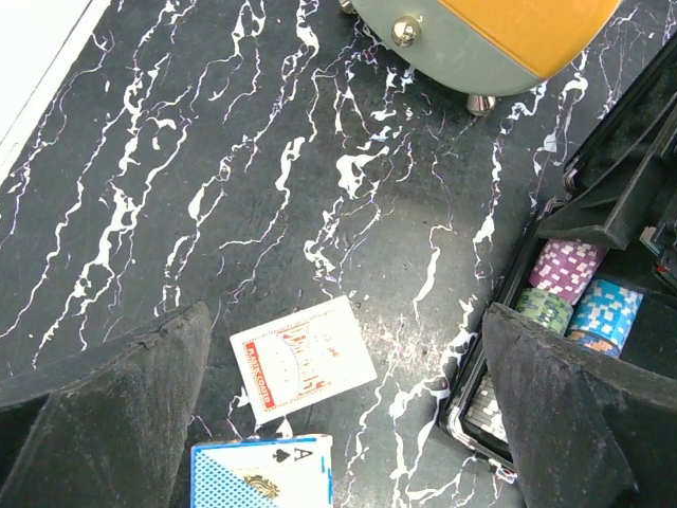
range to pixel (611, 286) ... 334 millimetres.
measured depth of pixel (582, 157) ... 339 millimetres.
pixel (51, 455) compared to pixel (273, 169), nearer ... Pixel (51, 455).
pixel (59, 327) depth value ... 342 millimetres.
range to pixel (504, 447) ... 302 millimetres.
